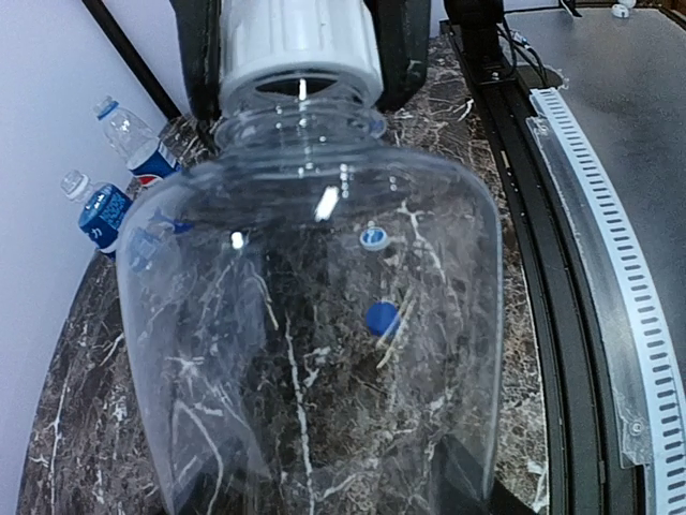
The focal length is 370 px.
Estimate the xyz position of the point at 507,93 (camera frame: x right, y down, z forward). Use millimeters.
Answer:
(248, -231, 450)

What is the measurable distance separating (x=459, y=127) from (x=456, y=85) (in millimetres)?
112

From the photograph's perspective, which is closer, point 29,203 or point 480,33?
point 480,33

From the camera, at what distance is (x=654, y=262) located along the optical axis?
9.98 inches

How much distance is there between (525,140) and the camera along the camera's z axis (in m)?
0.392

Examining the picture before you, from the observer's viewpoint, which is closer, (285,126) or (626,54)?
(285,126)

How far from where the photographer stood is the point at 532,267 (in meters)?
0.306

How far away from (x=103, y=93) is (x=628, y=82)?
103.0 centimetres

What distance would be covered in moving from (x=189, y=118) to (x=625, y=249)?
2.896 ft

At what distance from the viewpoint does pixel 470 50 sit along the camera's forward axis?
0.499m

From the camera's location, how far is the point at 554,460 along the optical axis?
0.694 ft

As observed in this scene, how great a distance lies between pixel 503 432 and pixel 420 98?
46.0 centimetres

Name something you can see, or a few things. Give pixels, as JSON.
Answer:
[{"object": "plain clear bottle", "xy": [215, 430]}]

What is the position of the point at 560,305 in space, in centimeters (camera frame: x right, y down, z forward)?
(19.6, 4.2, 27.6)

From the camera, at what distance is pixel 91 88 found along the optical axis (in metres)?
0.654

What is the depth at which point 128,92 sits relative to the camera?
2.509 ft

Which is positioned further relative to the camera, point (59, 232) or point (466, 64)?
point (59, 232)

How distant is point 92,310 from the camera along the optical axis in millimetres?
514
